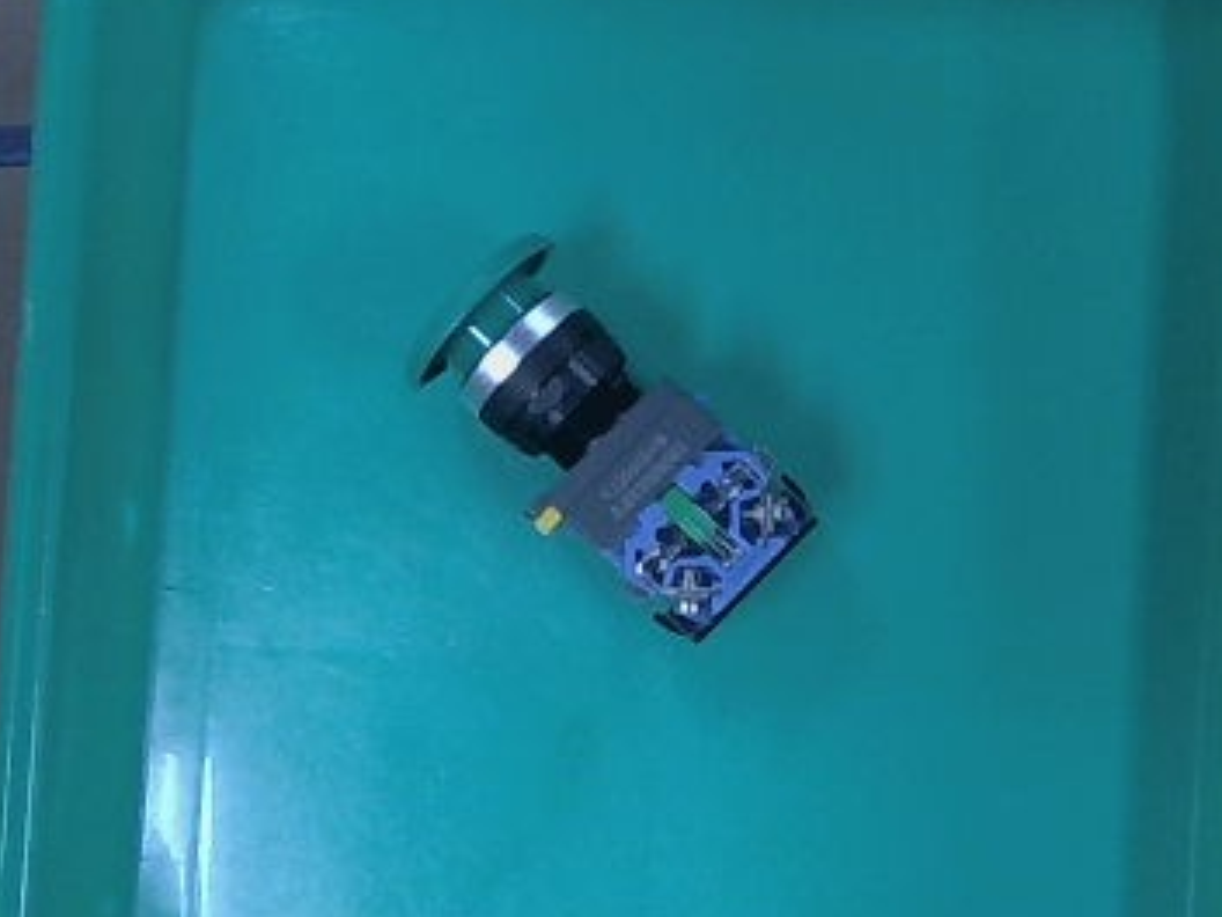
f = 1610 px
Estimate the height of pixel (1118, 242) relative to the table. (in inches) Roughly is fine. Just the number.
0
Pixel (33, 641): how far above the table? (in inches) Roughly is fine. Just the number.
1
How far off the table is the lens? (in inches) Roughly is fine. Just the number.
13
